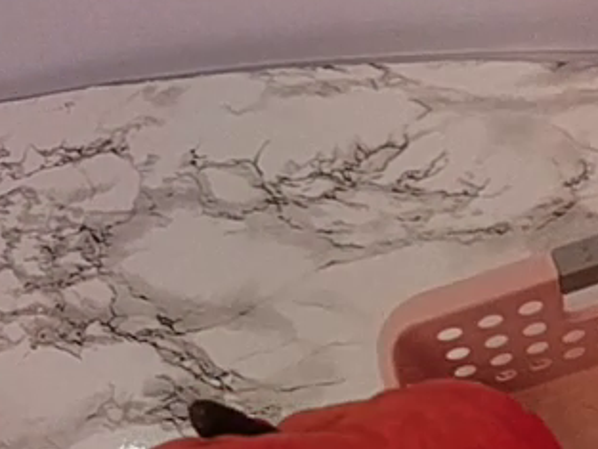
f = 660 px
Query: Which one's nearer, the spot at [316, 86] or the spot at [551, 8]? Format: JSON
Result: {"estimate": "spot at [551, 8]"}
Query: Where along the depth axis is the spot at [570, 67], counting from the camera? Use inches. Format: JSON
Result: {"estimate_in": 13.9}
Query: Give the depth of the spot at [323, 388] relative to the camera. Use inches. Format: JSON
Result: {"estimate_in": 12.0}
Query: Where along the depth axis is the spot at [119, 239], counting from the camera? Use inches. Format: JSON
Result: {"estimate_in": 16.3}
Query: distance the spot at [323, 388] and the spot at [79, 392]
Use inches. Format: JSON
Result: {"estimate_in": 6.0}
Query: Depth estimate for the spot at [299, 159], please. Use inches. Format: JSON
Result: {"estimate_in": 15.4}
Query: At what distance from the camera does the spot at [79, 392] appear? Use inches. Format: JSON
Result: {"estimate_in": 14.2}
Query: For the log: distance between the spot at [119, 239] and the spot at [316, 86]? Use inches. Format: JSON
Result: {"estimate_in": 6.3}
